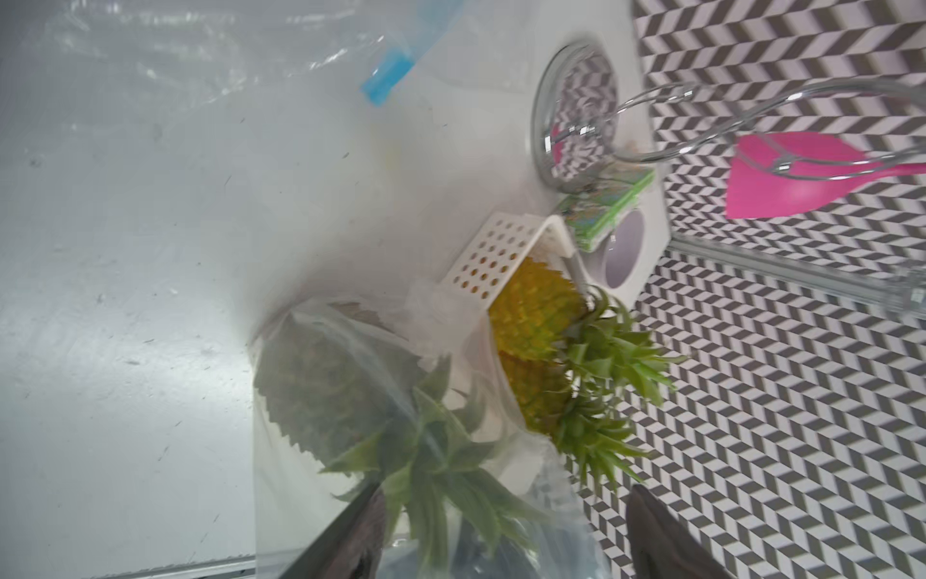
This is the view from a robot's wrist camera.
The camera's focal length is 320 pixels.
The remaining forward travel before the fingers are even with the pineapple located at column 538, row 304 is 21.1 centimetres.
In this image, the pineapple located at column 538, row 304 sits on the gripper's right.
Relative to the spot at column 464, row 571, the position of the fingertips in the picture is higher.
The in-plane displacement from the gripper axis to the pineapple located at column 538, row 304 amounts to 5.4 centimetres to the right and 5.0 centimetres down.
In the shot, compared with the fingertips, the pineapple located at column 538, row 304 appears higher.
